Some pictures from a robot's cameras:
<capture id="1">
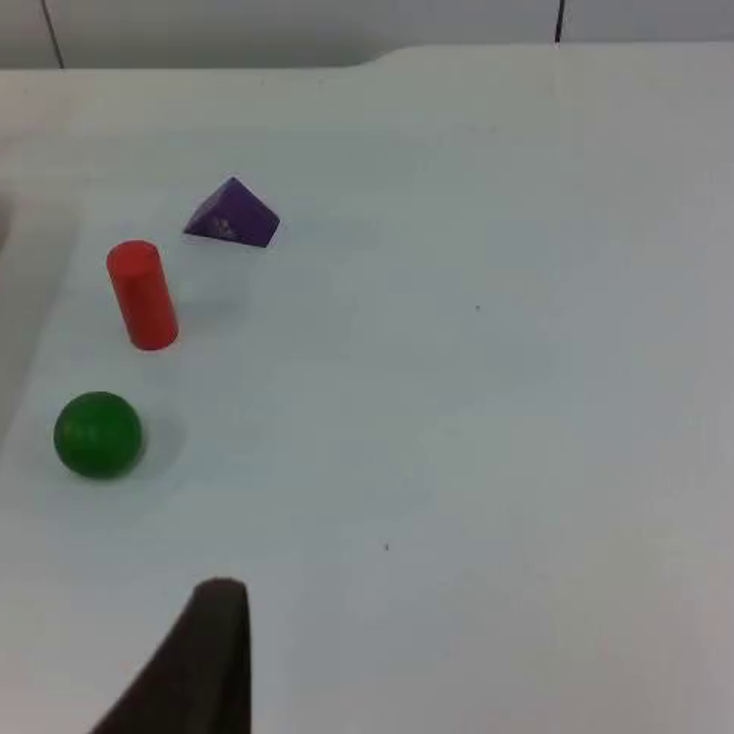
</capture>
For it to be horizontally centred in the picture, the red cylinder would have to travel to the right.
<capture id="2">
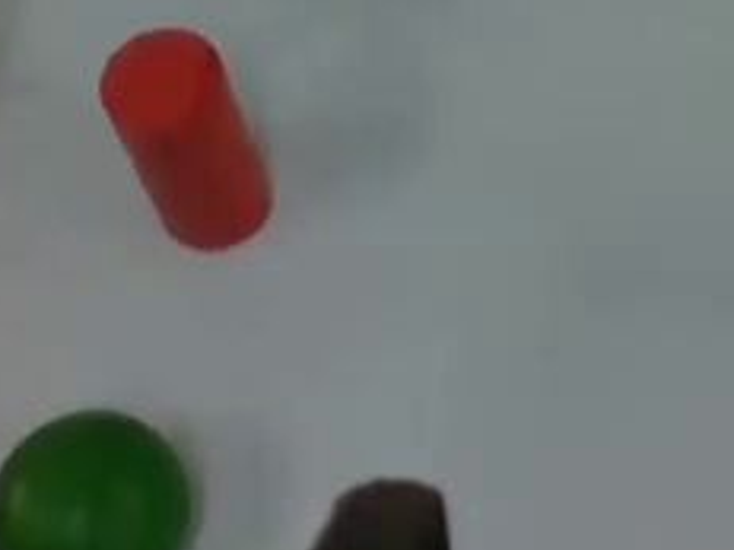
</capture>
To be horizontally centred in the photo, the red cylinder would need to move right.
